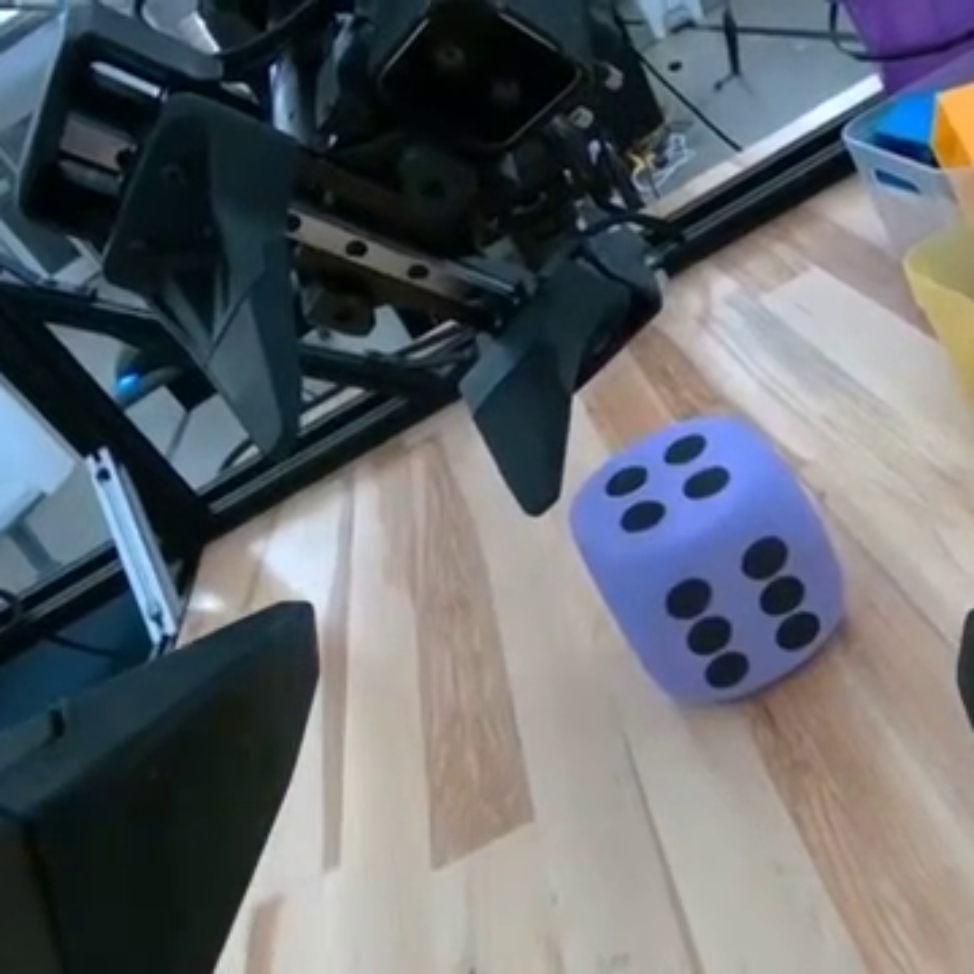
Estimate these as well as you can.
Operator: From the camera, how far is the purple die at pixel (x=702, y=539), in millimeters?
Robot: about 293 millimeters
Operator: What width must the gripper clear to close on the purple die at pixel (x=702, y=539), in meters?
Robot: about 0.077 meters
